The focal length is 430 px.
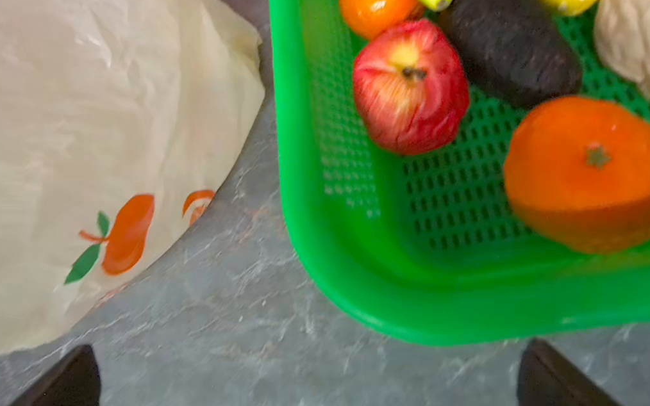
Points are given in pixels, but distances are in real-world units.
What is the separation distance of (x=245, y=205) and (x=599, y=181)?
0.22m

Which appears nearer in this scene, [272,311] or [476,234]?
[476,234]

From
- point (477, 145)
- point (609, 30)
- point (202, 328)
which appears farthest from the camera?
point (202, 328)

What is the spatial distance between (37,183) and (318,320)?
0.565 feet

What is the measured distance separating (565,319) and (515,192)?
0.08 metres

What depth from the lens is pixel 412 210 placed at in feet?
0.91

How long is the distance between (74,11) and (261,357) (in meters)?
0.22

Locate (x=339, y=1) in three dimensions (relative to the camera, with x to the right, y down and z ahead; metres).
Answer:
(0.010, -0.138, 0.297)

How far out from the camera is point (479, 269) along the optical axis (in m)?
0.25

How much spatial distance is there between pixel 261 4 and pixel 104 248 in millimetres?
255

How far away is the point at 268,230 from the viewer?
1.013 ft

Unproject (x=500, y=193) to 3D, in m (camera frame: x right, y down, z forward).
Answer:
(0.102, -0.007, 0.262)

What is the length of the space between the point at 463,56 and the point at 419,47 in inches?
1.28

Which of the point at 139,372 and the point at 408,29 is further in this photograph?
the point at 139,372

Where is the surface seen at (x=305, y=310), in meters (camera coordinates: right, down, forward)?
(-0.013, 0.061, 0.285)

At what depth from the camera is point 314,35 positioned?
0.816 feet

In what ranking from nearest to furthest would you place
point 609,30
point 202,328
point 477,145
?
1. point 609,30
2. point 477,145
3. point 202,328

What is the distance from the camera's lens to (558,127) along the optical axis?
0.686 ft

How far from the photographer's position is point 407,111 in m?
0.23

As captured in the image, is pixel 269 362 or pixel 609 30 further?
pixel 269 362

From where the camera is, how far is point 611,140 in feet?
0.66

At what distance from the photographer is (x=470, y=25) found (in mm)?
238

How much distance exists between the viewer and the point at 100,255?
0.692ft
